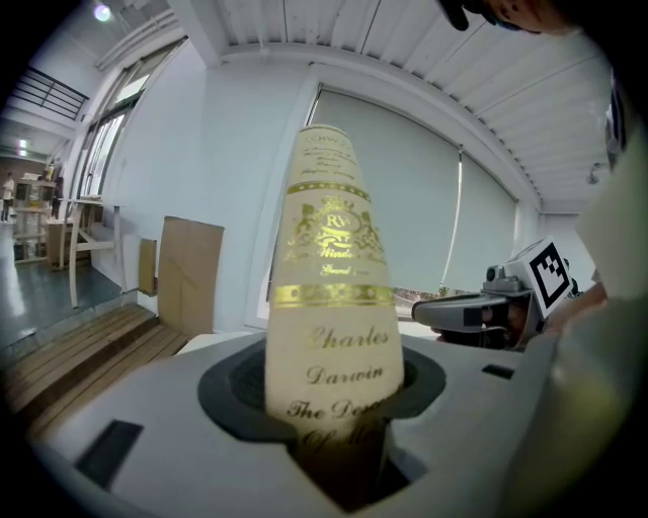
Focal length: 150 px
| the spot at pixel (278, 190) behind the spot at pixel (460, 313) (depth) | 89 cm |
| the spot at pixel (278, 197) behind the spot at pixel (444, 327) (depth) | 91 cm |
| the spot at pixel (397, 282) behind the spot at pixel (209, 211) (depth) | 42 cm |
